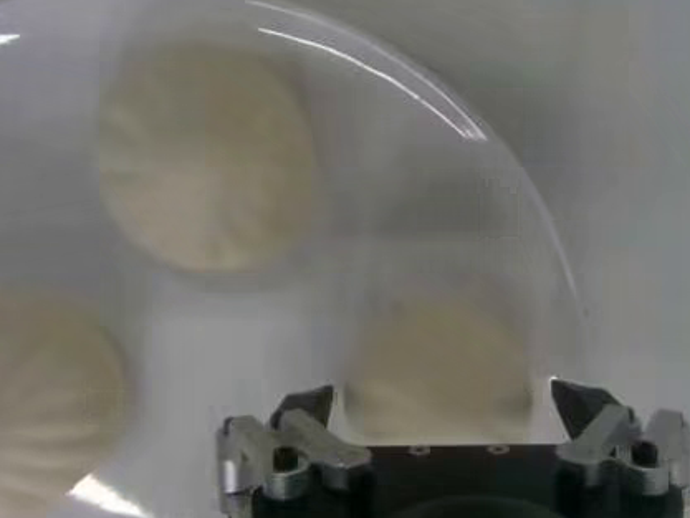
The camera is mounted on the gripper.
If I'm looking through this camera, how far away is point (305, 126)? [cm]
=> 22.2 centimetres
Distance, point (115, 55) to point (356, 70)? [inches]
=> 3.5 inches
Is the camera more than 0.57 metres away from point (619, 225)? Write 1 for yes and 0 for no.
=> 0
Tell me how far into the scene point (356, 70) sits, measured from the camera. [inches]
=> 8.8 inches
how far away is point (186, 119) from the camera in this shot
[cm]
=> 21.1 centimetres
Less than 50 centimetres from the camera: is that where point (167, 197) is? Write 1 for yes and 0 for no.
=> 1
